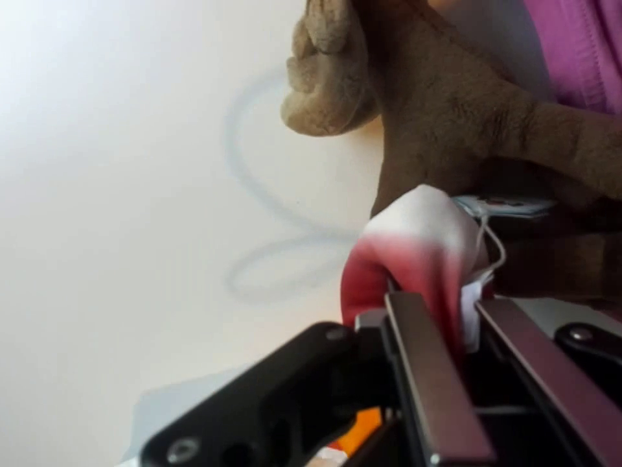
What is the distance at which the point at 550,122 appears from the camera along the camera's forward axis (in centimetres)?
18.7

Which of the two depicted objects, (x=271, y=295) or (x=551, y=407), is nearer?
(x=551, y=407)

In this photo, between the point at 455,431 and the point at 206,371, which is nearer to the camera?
the point at 455,431

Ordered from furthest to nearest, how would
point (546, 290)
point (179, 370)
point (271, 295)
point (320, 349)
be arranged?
point (179, 370), point (271, 295), point (546, 290), point (320, 349)

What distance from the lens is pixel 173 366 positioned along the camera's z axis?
356 mm

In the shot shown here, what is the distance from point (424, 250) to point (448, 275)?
0.43 inches

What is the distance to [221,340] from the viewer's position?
0.33 meters

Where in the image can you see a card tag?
[508,206]

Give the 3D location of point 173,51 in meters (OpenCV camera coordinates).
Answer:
(-0.079, -0.105, 0.281)

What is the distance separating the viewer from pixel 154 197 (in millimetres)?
316

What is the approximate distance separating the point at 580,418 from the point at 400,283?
0.08 metres

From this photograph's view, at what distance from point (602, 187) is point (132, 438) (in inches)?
15.18

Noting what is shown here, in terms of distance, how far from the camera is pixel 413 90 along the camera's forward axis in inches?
8.00

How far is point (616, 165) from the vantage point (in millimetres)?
182

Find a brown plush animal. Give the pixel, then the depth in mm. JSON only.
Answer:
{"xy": [448, 116], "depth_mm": 198}

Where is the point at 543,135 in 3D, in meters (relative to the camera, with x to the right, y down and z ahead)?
(0.095, -0.040, 0.190)

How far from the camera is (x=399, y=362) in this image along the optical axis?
0.10 metres

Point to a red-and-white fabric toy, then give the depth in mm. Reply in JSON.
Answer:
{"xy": [421, 224], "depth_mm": 152}

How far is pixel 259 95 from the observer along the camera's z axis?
0.27m

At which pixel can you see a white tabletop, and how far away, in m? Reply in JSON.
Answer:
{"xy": [116, 194], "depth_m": 0.326}

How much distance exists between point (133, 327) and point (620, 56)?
0.34 metres
